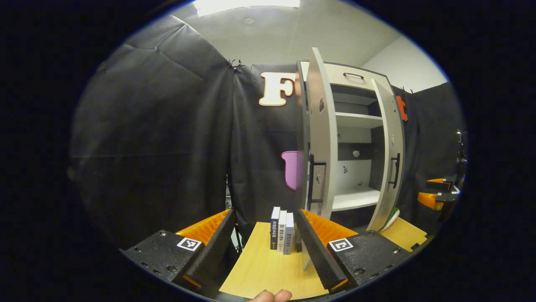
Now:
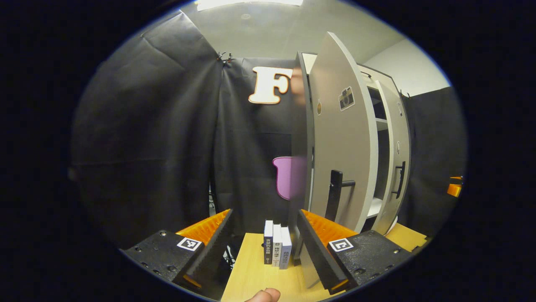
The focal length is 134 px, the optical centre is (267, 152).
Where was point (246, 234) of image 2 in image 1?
[257, 222]
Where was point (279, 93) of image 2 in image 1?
[285, 96]
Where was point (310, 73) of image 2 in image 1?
[306, 79]
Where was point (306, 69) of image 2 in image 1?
[303, 75]
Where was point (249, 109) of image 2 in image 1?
[259, 110]
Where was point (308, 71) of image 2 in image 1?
[304, 77]
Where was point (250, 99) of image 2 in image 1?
[260, 102]
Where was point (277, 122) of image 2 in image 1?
[284, 121]
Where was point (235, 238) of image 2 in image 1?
[246, 225]
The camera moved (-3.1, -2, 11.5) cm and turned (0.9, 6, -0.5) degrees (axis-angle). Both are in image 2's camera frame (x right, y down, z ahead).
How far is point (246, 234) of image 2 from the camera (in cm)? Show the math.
Match in image 1: (257, 222)
Lens distortion: too large to triangulate
Depth ≈ 76.1 cm
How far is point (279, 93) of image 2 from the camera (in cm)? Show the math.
Match in image 1: (285, 96)
Lens distortion: too large to triangulate
Depth ≈ 69.5 cm
